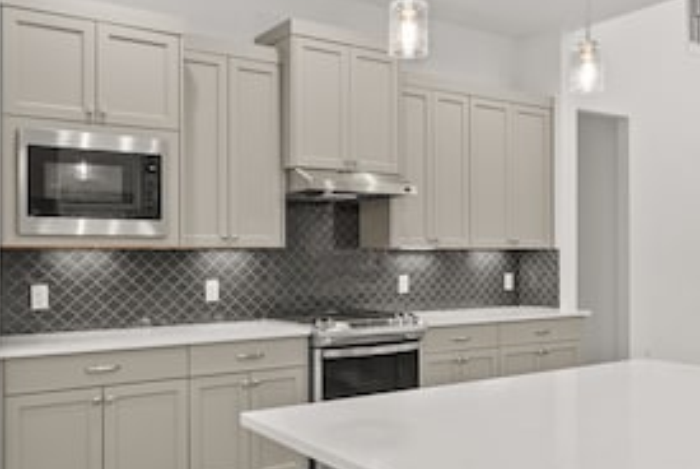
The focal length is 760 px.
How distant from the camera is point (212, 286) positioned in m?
4.46

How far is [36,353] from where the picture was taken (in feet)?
10.9

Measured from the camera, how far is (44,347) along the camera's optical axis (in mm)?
3407

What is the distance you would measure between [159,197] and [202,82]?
0.72m

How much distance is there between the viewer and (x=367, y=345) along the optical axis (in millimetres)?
4277

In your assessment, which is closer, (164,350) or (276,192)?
(164,350)

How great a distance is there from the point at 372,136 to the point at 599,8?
1.93m

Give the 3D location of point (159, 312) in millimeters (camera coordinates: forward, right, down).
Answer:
(4271, -1066, 438)

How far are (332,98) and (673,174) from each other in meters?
3.92

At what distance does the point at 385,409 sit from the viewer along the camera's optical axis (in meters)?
2.01

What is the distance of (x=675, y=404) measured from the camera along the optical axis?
209cm

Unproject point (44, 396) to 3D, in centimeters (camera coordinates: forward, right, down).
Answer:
(336, -134, 71)

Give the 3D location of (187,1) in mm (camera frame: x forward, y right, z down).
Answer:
(4496, -950, -1357)

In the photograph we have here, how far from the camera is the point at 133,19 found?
380cm

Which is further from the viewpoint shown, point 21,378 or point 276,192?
point 276,192

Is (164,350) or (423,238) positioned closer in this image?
(164,350)

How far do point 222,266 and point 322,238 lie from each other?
725 millimetres

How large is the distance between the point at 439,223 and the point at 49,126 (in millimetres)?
2542

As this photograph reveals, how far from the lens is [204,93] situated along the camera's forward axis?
13.6ft

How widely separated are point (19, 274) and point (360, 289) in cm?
212

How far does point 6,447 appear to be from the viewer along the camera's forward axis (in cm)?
327
